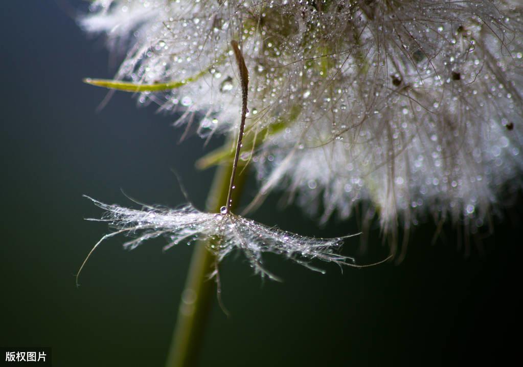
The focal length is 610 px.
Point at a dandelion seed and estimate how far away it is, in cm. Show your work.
Location: (221, 222)
Edges: (89, 197), (346, 237)
Size in pixels = √((346 − 89)² + (237 − 197)²) = 260 px
True size ≈ 1.5 cm
Distance = focal length × true size / size in pixels = 610 × 1.5 / 260 = 3.5 cm
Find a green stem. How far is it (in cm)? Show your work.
Location: (201, 280)
Edges: (179, 365), (231, 164)
Size in pixels = √((231 − 179)² + (365 − 164)²) = 208 px
True size ≈ 1.6 cm
Distance = focal length × true size / size in pixels = 610 × 1.6 / 208 = 4.7 cm
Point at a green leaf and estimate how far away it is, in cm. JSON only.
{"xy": [137, 86], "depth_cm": 3.7}
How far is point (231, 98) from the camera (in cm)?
4.0
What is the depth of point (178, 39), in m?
0.039
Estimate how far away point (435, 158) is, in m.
0.046
